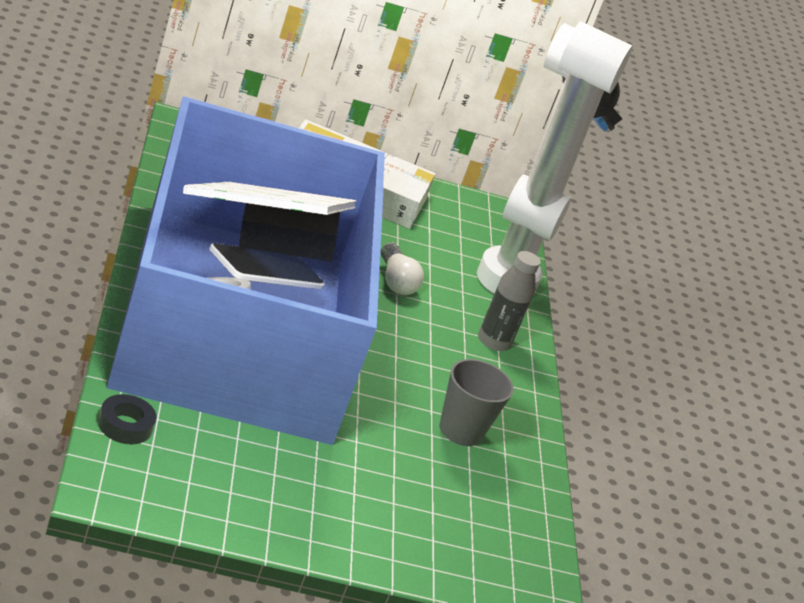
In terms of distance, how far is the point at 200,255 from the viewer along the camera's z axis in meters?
2.228

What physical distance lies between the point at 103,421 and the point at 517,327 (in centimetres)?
58.8

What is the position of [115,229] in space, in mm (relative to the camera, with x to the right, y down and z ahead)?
(-450, -113, 2812)

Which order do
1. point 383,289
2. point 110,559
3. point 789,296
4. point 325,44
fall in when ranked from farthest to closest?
point 789,296 → point 110,559 → point 325,44 → point 383,289

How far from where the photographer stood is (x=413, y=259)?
2.288 metres

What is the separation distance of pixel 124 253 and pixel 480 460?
0.508 meters

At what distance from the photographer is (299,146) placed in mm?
2219

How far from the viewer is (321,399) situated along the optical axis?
1.976 meters

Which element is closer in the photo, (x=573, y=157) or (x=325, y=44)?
(x=573, y=157)

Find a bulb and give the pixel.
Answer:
(401,270)

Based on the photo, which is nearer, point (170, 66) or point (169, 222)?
point (169, 222)

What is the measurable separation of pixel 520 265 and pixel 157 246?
0.451 m

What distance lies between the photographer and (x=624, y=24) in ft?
17.432

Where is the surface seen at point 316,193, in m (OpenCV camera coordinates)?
(-0.108, -0.136, 2.258)

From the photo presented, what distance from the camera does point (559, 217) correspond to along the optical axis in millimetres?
2308

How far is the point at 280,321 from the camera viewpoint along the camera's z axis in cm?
191.7

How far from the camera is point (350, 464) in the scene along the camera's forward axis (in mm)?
1995

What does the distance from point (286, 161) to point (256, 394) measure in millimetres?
380

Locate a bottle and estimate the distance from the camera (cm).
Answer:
(510, 303), 222.4 cm
